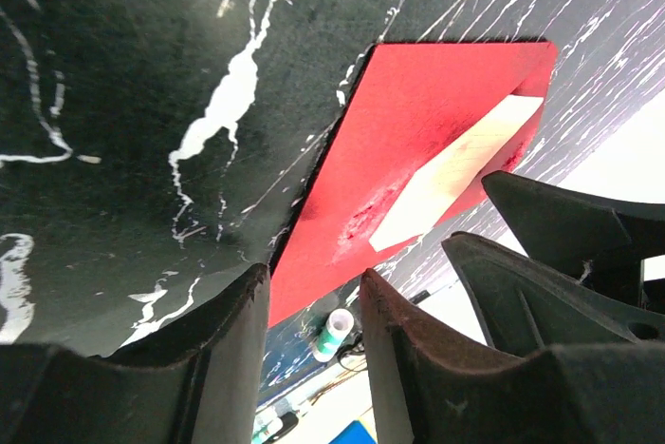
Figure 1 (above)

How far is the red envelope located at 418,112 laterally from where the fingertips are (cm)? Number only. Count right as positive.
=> +3.6
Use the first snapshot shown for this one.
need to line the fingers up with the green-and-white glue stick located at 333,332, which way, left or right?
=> right
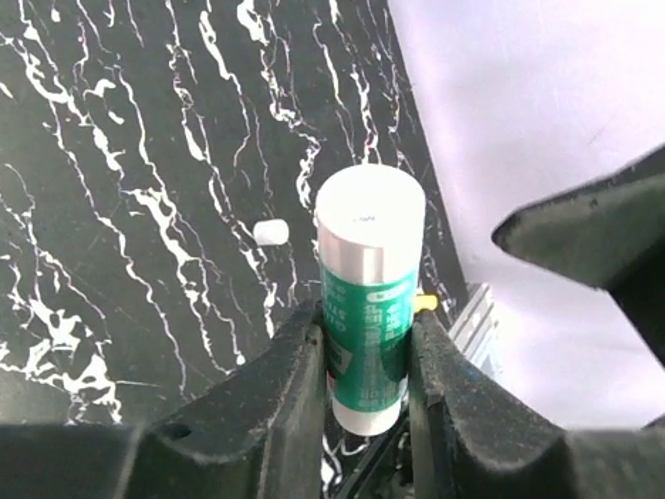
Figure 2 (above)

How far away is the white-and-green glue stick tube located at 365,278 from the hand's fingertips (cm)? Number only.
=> 4.1
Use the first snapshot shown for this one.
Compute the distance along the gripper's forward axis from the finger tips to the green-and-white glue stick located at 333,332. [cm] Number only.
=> 5.6
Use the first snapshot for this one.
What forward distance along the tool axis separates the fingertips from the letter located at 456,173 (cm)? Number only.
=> 7.9
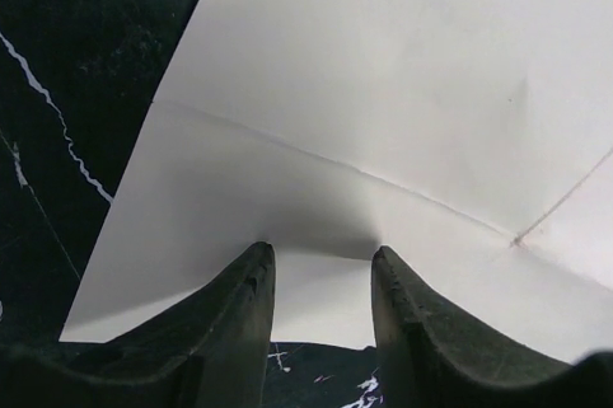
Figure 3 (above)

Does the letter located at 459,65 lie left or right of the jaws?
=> right
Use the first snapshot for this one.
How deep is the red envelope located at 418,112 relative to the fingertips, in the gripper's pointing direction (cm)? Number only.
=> 3.5
